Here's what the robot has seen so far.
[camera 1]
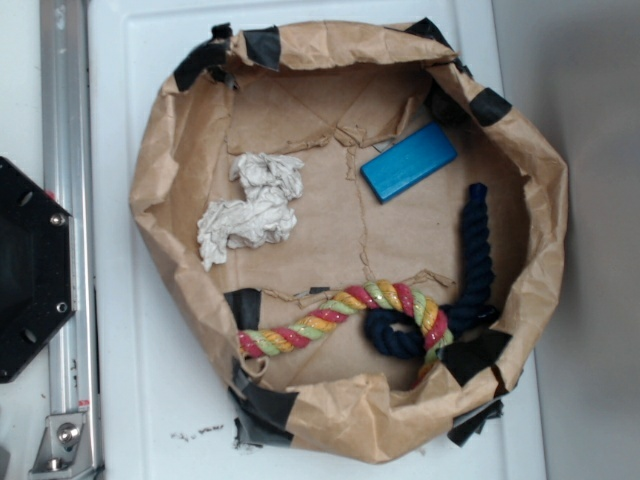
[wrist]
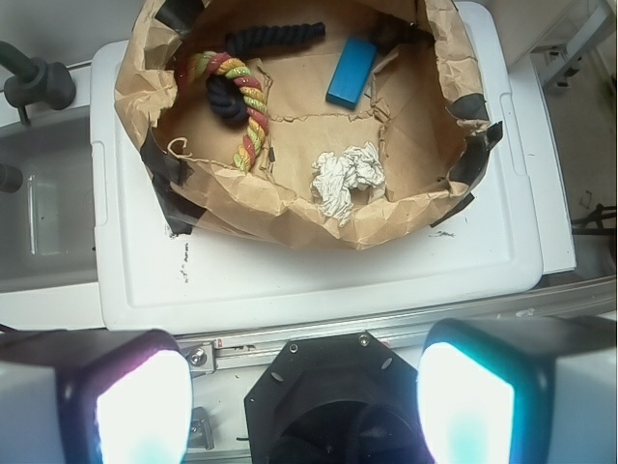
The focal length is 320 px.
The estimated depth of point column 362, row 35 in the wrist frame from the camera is 0.285 m.
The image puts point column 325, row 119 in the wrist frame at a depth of 0.287 m.
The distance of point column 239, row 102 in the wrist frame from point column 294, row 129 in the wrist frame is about 0.052 m.
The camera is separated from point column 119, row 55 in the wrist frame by 0.300 m.
